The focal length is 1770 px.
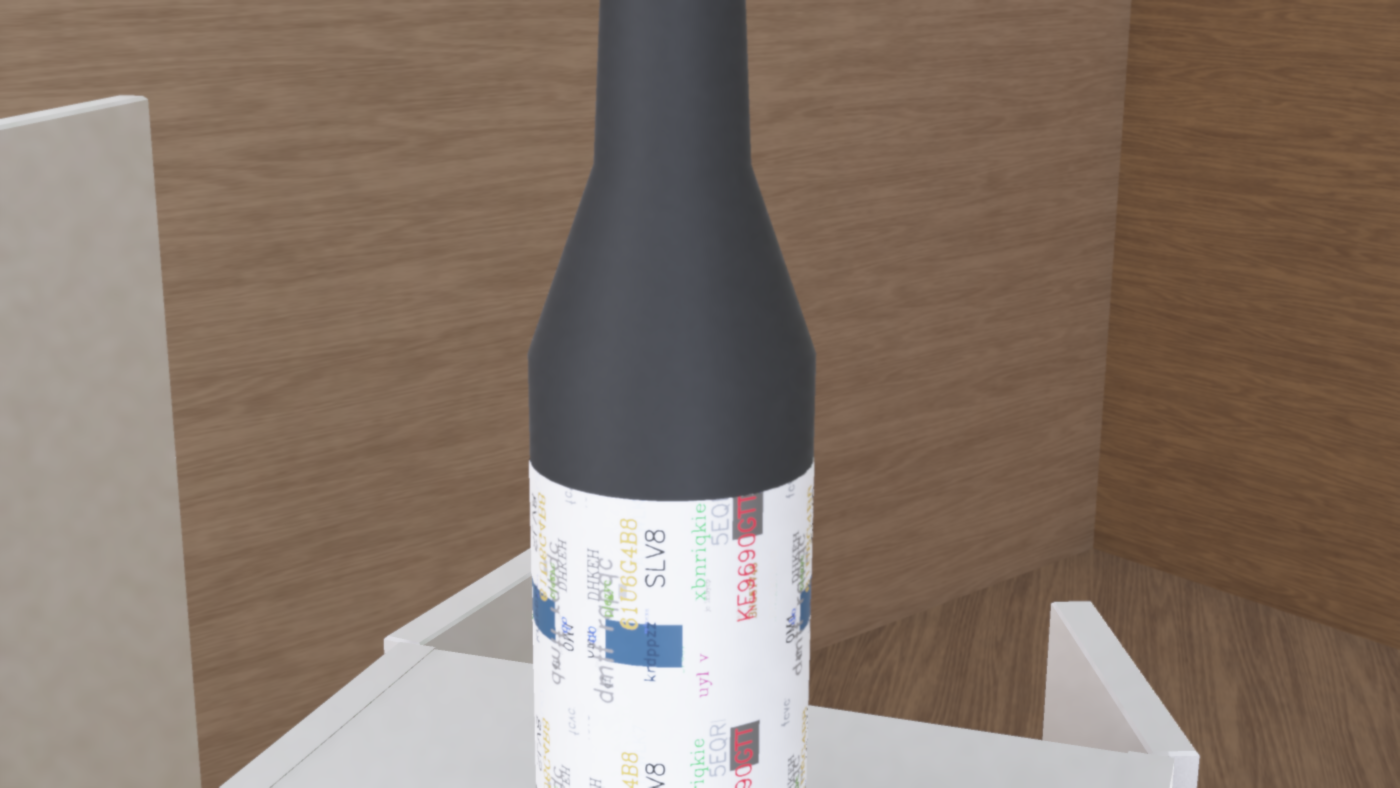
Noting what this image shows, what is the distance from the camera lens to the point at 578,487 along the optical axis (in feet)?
1.16

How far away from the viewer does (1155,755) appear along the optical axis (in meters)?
0.49

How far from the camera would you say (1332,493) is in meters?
3.87

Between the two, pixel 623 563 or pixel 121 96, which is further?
pixel 121 96

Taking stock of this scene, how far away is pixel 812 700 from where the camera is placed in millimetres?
3550

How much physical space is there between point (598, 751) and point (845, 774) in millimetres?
134

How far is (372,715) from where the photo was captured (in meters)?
0.51

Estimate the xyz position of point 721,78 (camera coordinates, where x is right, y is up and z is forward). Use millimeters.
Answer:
(4, 61, 343)

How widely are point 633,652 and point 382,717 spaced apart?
180 millimetres

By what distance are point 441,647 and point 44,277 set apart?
4.510 feet

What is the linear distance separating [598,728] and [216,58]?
7.962ft

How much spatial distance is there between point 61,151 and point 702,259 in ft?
5.35

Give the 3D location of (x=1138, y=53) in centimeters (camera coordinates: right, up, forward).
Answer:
(100.2, 77.8, 404.6)

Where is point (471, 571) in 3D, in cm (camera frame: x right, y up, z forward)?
(-40.4, -31.4, 313.1)

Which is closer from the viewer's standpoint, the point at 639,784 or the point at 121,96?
the point at 639,784

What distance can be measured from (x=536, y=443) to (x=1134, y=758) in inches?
8.62

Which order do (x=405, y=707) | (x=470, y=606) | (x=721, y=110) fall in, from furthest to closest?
(x=470, y=606), (x=405, y=707), (x=721, y=110)

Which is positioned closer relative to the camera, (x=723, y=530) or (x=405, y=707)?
(x=723, y=530)

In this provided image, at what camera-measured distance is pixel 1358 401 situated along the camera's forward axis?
3780 mm

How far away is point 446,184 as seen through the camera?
292.9 cm

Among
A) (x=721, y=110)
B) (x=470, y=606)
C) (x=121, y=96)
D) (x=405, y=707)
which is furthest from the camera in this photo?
(x=121, y=96)

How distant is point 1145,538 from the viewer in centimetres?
426.8

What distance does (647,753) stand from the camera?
36.1 centimetres
